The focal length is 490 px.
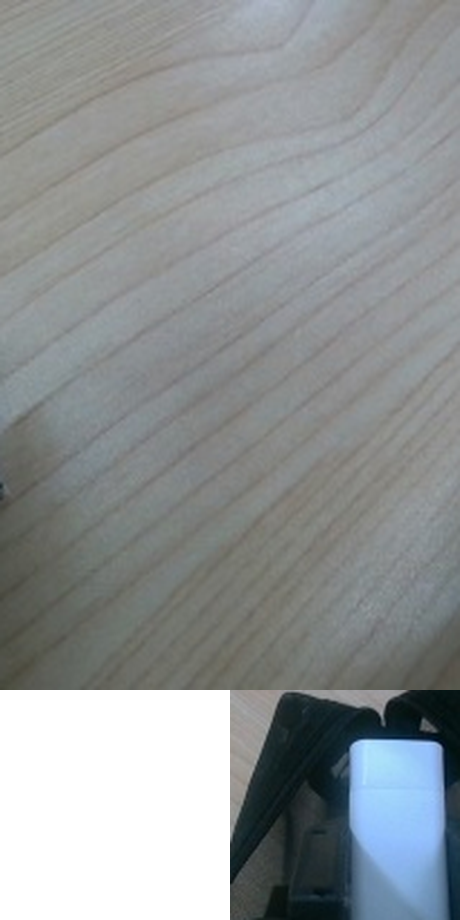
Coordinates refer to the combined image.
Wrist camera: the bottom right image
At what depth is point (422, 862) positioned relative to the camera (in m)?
0.100

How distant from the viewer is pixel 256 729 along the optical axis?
233mm

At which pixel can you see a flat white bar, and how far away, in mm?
[393, 862], 100 mm

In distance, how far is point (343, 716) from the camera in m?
0.140

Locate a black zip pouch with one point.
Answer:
(321, 761)

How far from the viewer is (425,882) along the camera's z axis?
9.8 centimetres

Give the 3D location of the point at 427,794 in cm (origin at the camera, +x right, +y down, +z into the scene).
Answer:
(1.8, -0.2, 11.0)

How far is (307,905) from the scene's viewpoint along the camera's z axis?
75 millimetres

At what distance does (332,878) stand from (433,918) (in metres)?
0.026

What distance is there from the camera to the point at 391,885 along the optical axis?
0.318ft

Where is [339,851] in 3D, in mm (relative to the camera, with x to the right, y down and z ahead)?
(-1, 9, 90)

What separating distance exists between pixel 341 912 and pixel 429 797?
44 mm

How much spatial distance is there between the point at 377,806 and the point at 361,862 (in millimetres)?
14

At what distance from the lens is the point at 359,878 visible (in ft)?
0.323

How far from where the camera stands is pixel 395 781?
112 mm
